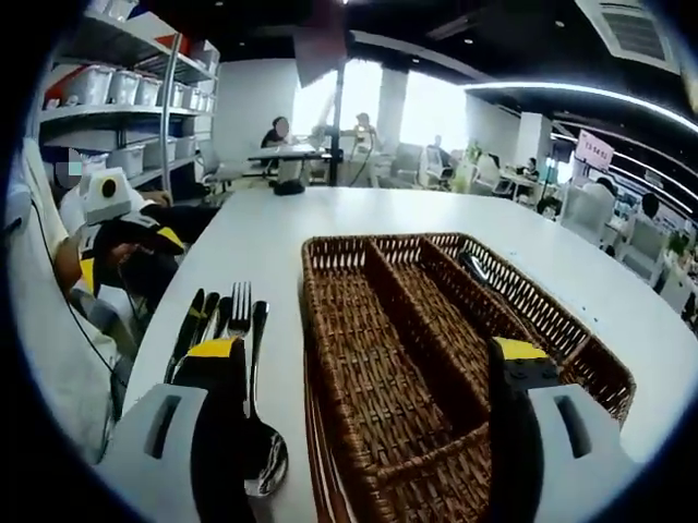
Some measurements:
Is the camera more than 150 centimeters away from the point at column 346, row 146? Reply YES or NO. YES
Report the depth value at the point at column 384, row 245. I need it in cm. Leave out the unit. 30.9
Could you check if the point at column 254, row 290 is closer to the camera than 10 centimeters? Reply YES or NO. NO
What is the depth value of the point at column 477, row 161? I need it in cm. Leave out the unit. 329.3
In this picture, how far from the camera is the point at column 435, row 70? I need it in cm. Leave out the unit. 362.3
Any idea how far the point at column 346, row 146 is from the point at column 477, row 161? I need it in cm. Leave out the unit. 234.1
